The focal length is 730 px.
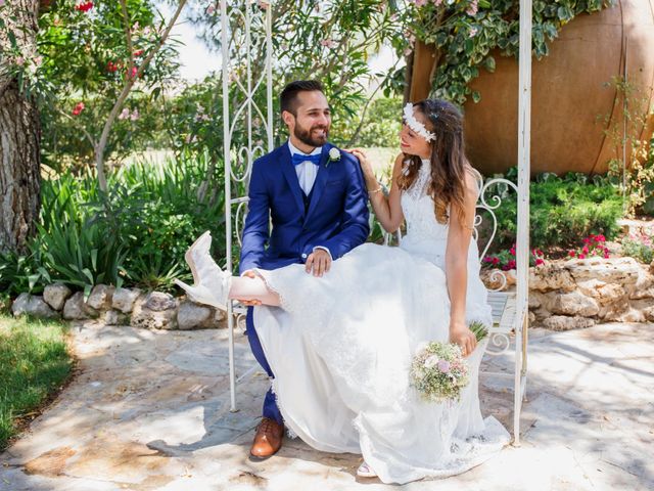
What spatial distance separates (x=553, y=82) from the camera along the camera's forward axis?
5.86m

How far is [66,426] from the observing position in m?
3.30

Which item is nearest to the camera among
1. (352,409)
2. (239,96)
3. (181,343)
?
(352,409)

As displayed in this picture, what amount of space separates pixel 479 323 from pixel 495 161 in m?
3.48

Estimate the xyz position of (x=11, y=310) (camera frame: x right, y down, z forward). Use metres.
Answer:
(-2.12, 0.44, 4.90)

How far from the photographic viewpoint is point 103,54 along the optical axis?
19.6 feet

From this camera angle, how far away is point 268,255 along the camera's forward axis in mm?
3393

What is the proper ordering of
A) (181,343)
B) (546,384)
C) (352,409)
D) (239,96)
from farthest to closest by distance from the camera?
1. (239,96)
2. (181,343)
3. (546,384)
4. (352,409)

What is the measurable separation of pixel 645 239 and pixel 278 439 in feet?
10.9

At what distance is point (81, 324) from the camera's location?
4.80 metres

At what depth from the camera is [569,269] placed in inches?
184

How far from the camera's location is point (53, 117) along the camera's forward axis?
789 cm

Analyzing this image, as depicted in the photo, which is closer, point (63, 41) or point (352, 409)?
point (352, 409)

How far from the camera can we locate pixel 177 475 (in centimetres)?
280

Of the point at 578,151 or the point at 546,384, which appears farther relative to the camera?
the point at 578,151

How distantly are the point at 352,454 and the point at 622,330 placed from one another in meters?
2.38

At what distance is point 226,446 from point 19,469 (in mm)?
810

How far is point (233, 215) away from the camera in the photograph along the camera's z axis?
18.0 feet

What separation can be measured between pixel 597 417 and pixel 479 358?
2.19 feet

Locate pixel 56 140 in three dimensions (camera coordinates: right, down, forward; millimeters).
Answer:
(-3144, -1218, 8492)

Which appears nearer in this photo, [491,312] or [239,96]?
[491,312]

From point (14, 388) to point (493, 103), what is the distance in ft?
13.9

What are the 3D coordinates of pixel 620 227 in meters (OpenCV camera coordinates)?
(2.12, -0.13, 5.27)
